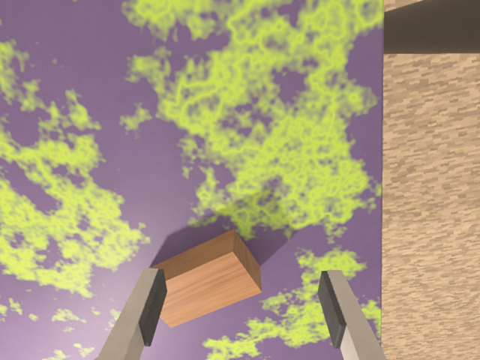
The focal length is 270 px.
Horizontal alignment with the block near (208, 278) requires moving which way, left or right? left
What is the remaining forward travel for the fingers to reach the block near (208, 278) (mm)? 80 millimetres
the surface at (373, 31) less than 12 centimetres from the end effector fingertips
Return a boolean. false
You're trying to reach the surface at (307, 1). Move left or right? right
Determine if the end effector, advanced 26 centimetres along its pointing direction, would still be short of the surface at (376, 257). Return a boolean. false
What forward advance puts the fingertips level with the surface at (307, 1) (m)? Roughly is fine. 0.12 metres
